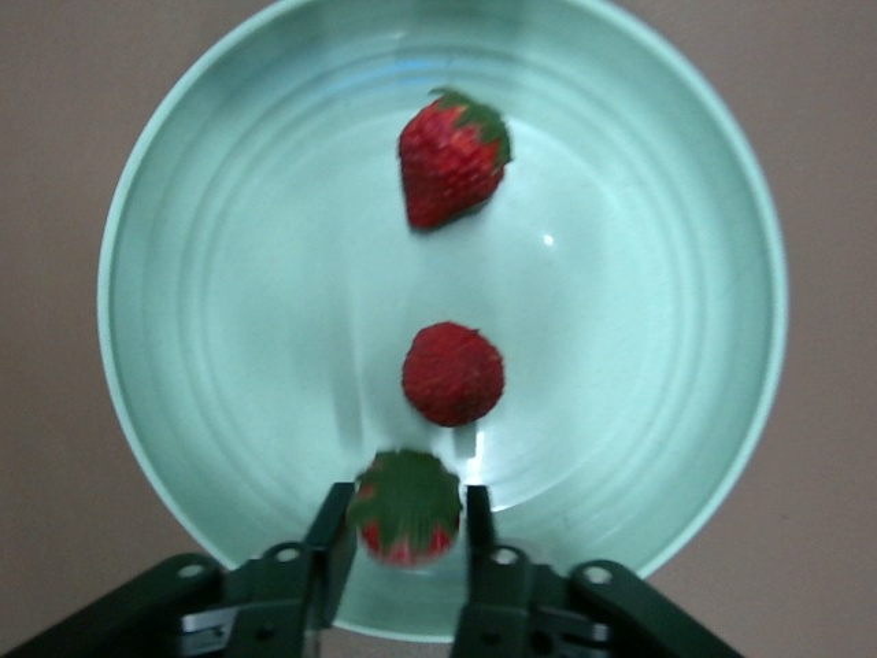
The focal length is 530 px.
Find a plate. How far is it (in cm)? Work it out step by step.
Pixel: (163, 247)
Edges: (100, 274), (787, 292)
Size in the image = √((787 - 100)² + (292 - 274)²) = 687 px
Physical size ≈ 19.7 cm
Depth = focal length · physical size / size in the image = 530 · 19.7 / 687 = 15.2 cm
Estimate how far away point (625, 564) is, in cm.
17.0
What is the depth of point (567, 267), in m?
0.170
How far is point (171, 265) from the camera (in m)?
0.163
